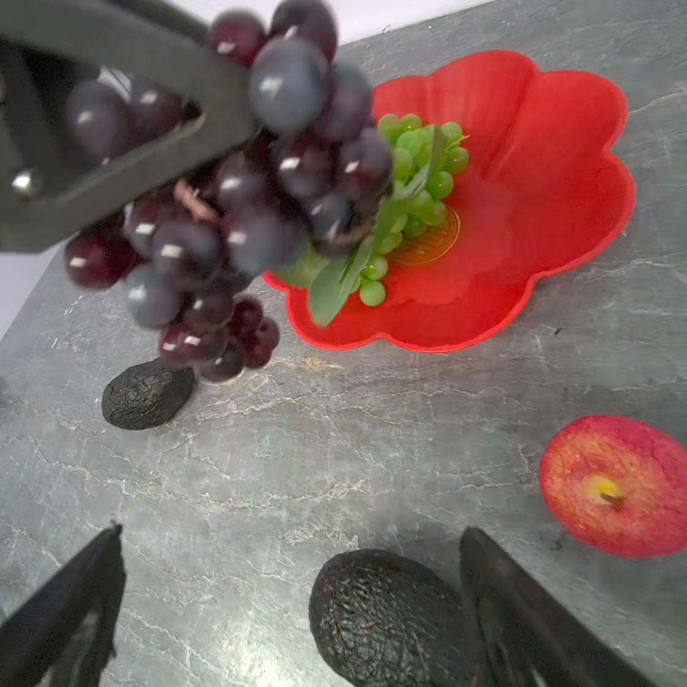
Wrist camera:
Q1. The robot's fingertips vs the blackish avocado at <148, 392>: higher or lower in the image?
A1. Lower

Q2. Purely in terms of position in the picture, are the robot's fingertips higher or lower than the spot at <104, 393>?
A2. Lower

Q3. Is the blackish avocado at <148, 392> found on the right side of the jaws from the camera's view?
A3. No

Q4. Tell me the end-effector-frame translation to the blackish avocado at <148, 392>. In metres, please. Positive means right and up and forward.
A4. -0.119, -0.107, 0.215

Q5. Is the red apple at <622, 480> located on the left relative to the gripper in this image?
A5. No

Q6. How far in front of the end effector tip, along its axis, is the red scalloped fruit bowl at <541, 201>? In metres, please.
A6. 0.210

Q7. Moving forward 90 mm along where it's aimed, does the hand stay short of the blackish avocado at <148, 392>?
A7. Yes

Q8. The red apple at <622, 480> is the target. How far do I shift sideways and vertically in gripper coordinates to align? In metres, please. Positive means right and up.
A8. 0.138, -0.035

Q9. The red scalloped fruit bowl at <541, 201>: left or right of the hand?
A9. right

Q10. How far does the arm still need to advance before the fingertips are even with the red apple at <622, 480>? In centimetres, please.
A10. 5.2

